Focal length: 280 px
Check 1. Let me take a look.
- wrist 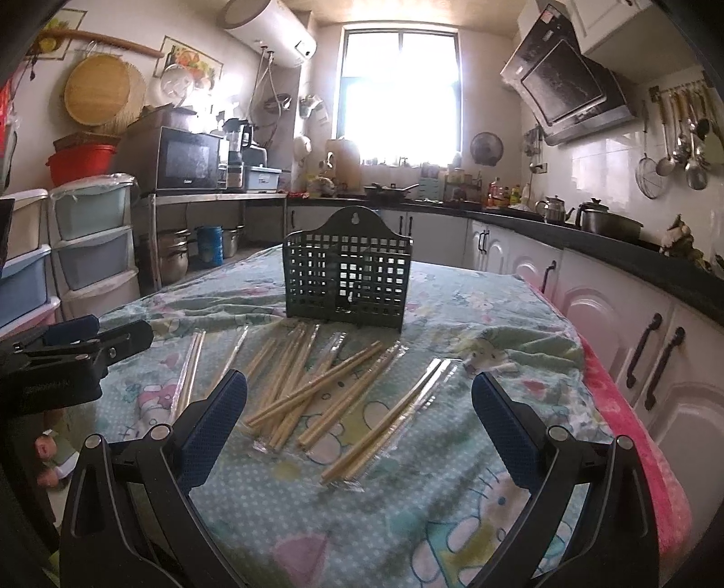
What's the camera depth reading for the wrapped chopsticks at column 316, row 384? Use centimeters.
26

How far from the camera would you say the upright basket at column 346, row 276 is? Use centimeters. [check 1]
37

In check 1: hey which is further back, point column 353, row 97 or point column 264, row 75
point column 353, row 97

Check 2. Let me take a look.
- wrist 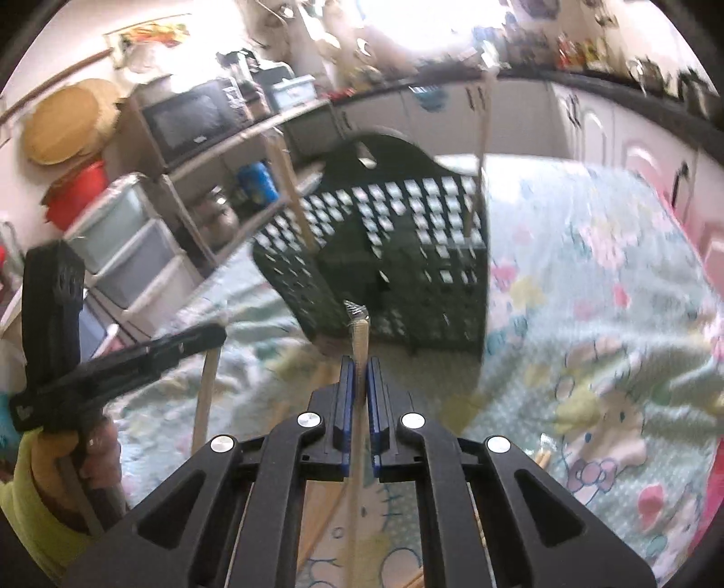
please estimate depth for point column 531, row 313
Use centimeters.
22

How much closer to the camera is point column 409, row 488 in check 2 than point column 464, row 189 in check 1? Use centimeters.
186

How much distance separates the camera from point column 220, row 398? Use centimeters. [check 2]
26

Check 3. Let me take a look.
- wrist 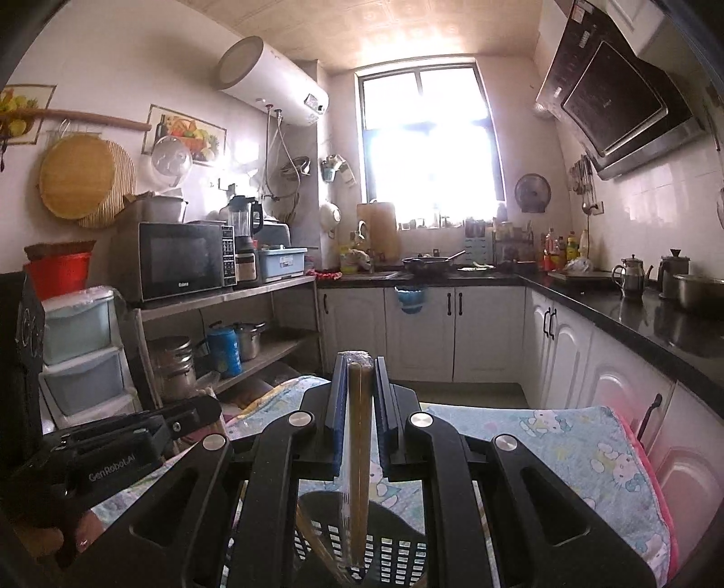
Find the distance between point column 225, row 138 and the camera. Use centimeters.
136

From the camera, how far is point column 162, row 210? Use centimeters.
74

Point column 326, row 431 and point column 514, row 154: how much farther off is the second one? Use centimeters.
160

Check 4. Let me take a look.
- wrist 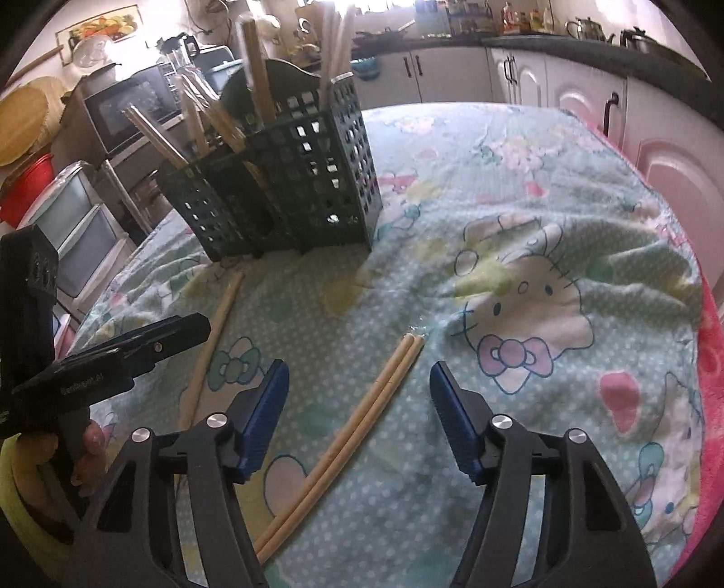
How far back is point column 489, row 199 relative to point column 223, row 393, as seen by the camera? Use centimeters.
5

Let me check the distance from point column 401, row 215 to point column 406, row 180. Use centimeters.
7

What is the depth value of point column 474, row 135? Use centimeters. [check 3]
184

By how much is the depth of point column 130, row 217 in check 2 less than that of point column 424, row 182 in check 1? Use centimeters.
150

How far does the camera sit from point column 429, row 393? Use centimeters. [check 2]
20

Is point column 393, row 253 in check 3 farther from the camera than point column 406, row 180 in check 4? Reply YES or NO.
YES

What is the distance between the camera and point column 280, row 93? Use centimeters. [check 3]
134

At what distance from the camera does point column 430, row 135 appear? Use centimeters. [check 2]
136

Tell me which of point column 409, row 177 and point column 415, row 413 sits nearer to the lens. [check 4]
point column 415, row 413

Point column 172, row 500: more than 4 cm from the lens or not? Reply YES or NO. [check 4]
YES

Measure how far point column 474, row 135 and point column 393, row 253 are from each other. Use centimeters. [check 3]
123

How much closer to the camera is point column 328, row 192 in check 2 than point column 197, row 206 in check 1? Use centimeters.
120

